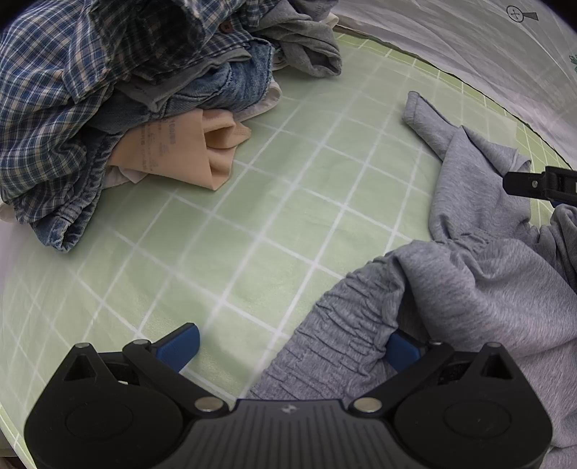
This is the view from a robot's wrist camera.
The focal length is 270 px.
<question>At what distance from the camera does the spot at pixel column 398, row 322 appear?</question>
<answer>0.136m</answer>
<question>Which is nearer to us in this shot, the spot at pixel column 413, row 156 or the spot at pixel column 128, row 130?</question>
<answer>the spot at pixel column 128, row 130</answer>
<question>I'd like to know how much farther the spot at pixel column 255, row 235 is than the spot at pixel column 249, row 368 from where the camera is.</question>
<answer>0.028m</answer>
